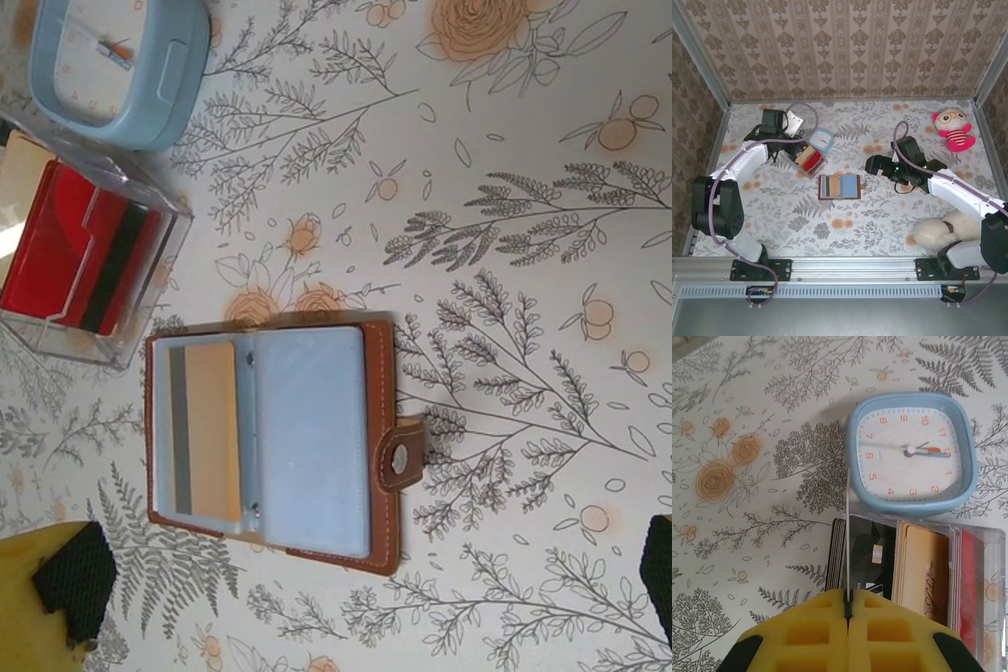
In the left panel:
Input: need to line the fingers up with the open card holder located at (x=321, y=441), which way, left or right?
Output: From what I can see, left.
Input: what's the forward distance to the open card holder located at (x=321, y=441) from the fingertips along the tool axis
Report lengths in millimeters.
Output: Still 123 millimeters.
